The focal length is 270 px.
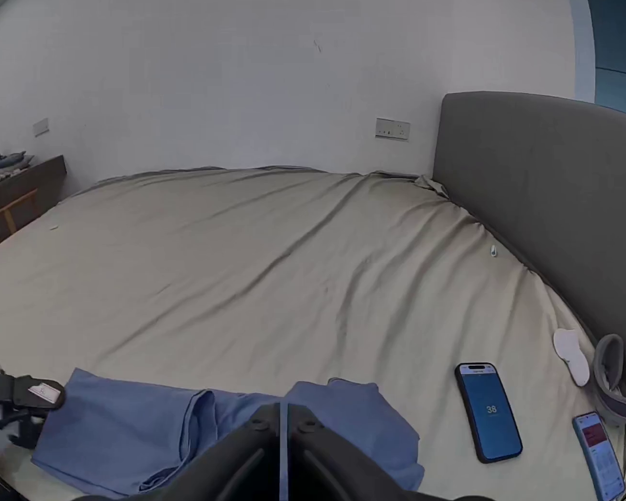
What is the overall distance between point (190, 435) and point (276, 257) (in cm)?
40.7

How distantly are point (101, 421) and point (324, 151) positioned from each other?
1.407 m

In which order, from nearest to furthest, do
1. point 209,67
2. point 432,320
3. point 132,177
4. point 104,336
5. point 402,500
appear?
point 402,500
point 104,336
point 432,320
point 209,67
point 132,177

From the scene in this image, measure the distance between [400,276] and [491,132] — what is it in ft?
2.462

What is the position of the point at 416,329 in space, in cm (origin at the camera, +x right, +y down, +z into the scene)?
(16.8, 12.1, 40.8)

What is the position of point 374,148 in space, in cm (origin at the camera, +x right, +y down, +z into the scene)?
(32.4, -53.8, 137.2)

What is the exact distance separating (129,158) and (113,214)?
75.3 centimetres

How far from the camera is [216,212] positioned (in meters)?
0.796

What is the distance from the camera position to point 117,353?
30.9cm

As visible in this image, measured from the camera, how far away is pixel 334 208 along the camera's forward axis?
860 mm

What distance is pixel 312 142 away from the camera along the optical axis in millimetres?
1360

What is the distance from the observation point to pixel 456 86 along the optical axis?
1180 mm

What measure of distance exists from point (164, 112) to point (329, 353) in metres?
1.496

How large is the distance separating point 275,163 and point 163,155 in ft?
2.095

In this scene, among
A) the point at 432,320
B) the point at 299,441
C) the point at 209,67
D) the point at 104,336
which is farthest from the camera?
the point at 209,67

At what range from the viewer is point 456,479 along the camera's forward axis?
200 mm

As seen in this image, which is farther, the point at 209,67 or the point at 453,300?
the point at 209,67

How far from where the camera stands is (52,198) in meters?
1.266

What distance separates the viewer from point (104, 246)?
59.6 centimetres

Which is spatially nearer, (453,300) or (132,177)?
(453,300)

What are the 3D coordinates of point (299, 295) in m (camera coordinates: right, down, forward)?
(-0.023, 0.077, 0.465)

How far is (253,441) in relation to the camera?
2.80 inches

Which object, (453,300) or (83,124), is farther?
(83,124)
